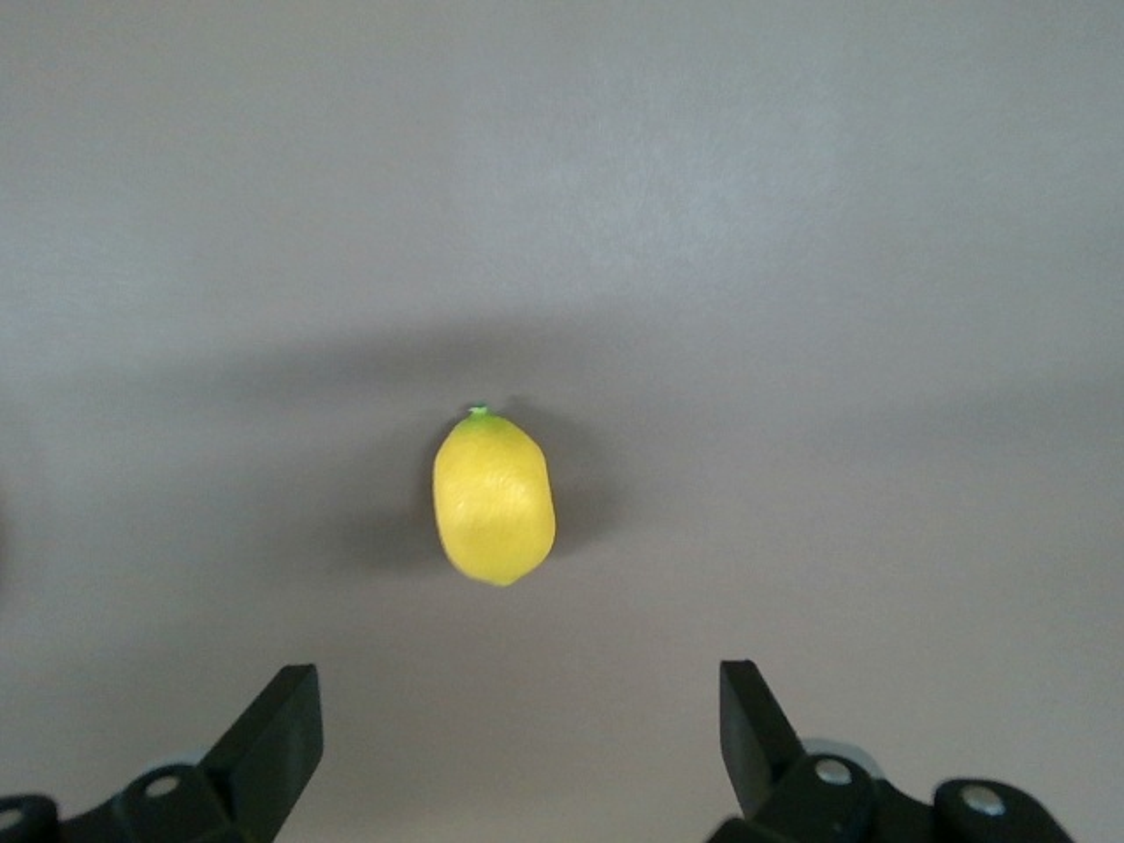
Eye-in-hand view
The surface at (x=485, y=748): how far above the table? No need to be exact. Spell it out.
Zero centimetres.
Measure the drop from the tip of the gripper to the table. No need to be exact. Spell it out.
Twenty-two centimetres.
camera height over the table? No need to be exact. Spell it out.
Thirty-seven centimetres.
